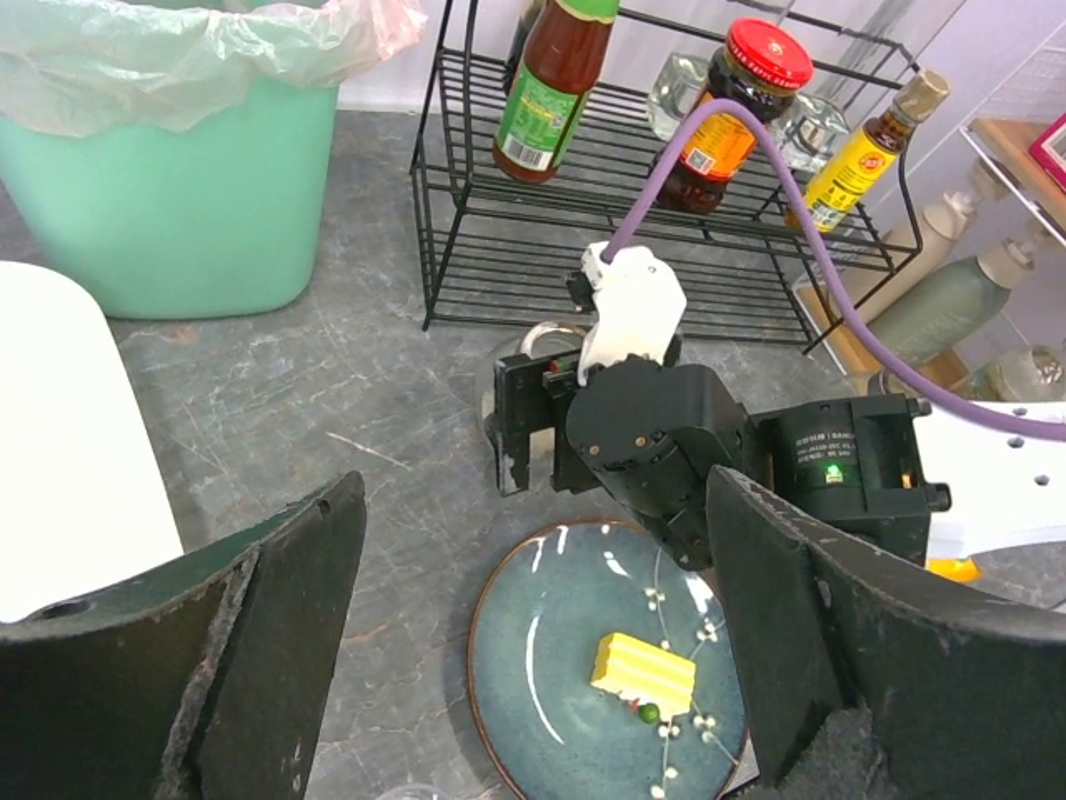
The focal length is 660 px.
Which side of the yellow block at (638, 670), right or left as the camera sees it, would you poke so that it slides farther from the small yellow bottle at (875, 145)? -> right
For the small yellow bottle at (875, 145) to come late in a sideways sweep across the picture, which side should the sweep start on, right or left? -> left
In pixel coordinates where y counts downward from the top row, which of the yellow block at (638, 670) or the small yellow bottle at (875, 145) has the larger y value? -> the yellow block
